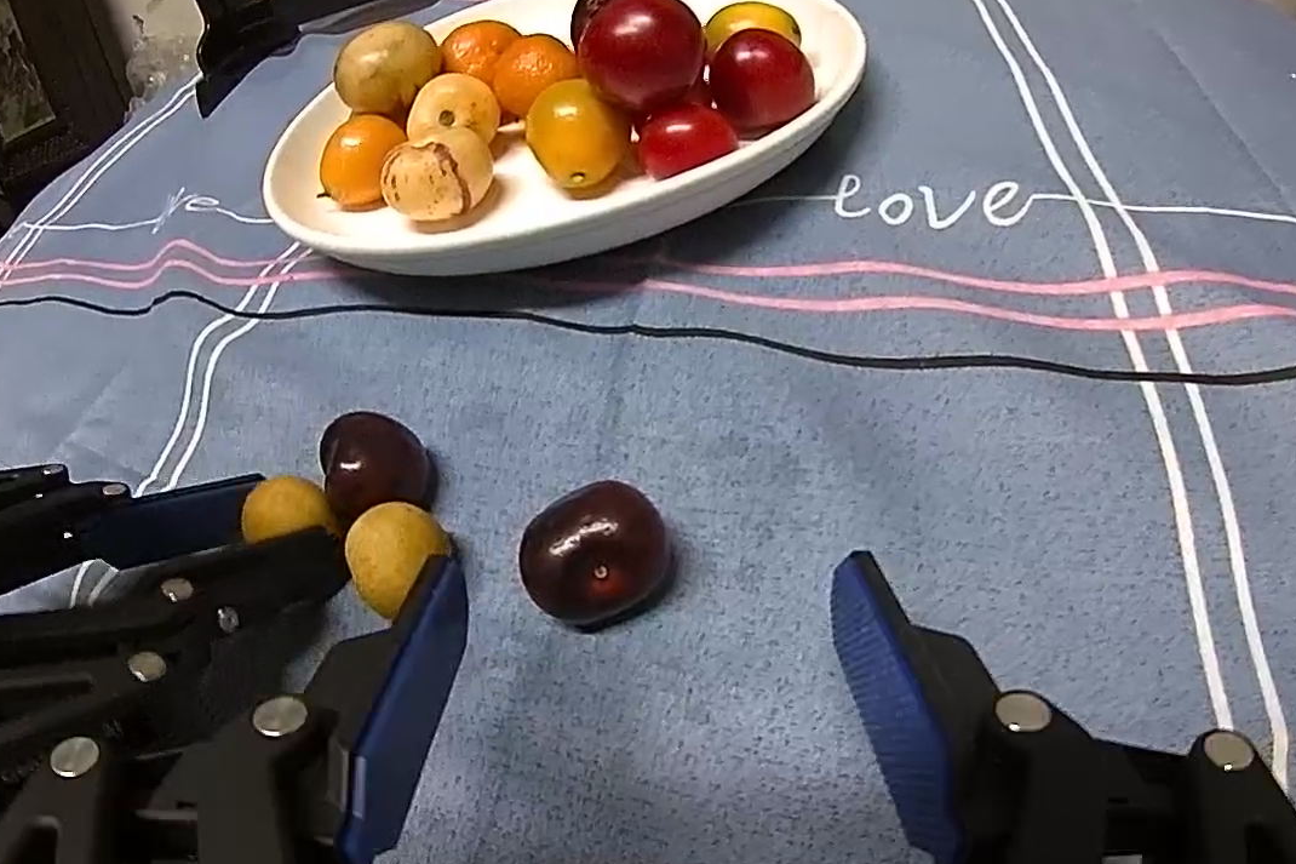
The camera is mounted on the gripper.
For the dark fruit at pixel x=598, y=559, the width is 3.1cm.
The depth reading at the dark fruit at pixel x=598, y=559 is 14.5cm.
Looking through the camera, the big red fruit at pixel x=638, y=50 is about 21.8cm away.
